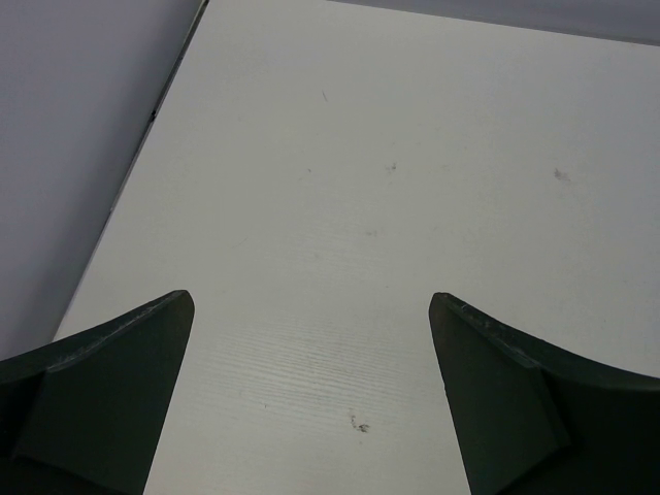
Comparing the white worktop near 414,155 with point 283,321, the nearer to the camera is point 283,321.
